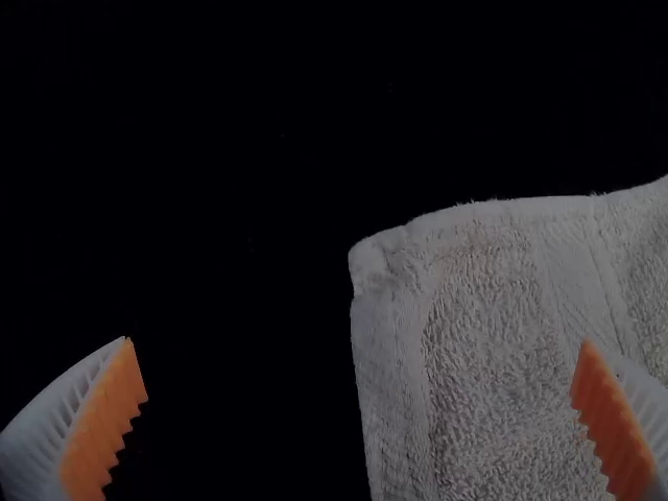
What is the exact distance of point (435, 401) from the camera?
15.1 centimetres

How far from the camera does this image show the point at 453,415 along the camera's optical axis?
0.149m

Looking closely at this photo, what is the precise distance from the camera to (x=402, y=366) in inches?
6.08

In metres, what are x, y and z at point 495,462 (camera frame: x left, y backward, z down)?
(-0.036, -0.144, 0.055)

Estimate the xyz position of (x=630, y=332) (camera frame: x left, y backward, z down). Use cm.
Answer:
(-8.3, -16.0, 2.2)

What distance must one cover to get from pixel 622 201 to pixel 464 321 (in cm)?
7.3

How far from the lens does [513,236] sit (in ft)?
0.558

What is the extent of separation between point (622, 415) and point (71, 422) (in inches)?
4.16

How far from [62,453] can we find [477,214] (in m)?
0.133

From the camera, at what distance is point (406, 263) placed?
0.165 meters

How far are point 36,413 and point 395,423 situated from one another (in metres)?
0.094

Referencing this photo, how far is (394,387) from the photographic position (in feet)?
0.499

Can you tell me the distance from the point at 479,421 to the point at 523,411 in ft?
0.043

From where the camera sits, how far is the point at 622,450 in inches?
3.74

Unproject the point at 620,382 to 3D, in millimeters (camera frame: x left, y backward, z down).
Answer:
(-52, -104, 25)

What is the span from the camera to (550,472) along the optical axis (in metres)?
0.143

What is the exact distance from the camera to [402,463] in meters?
0.144

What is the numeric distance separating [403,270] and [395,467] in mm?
56
